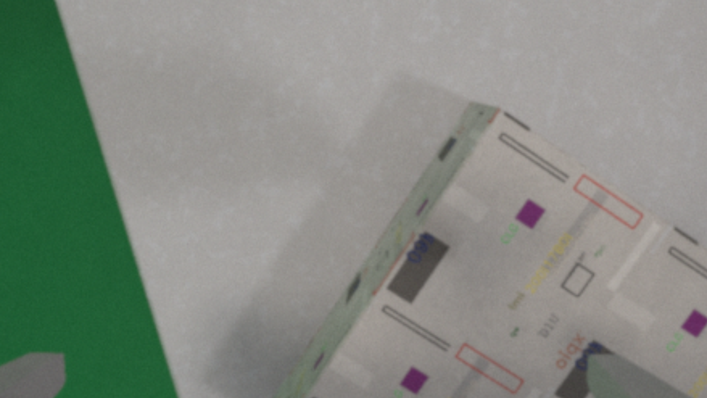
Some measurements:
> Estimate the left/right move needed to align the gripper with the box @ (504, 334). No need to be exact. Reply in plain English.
5 cm to the right.
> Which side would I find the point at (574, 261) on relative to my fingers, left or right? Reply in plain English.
For the point at (574, 261), it's right.
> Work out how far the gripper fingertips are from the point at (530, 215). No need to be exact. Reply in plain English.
8 cm.
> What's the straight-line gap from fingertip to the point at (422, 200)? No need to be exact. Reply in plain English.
About 9 cm from the point at (422, 200).
